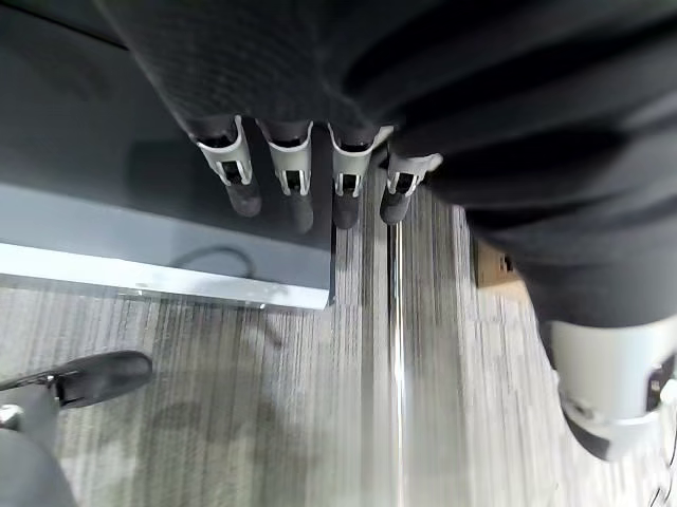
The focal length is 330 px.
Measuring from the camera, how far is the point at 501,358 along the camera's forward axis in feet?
2.452

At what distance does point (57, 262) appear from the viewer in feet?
1.156

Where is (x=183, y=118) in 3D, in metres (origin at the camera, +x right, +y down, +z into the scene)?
(-0.044, -0.042, 0.091)

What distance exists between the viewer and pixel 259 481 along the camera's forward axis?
20.21 inches

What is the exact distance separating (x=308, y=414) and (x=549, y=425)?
1.943 feet

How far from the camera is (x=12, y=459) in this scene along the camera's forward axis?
0.537ft

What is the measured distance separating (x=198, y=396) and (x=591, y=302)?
1.746 ft

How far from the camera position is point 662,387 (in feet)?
0.351

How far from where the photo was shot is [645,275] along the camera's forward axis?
0.075 m

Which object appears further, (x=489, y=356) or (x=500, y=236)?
(x=489, y=356)

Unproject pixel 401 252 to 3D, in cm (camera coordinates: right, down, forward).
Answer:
(8.8, -3.1, 52.1)

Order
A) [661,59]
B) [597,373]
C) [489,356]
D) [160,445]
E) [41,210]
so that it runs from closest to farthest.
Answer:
[661,59] → [597,373] → [41,210] → [160,445] → [489,356]

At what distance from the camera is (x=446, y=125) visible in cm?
6.5

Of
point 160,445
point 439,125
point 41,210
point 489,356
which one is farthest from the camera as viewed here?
point 489,356

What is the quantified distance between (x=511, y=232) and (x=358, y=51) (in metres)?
0.049

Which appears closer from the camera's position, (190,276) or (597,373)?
(597,373)

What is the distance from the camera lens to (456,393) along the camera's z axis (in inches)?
26.60

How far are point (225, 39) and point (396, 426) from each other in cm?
49.5

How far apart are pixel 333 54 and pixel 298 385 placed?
0.561m

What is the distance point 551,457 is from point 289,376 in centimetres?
65.3

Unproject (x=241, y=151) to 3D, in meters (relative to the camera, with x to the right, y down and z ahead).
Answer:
(-0.040, -0.046, 0.127)

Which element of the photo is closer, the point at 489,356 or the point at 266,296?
the point at 266,296

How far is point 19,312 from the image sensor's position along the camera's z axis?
16.45 inches
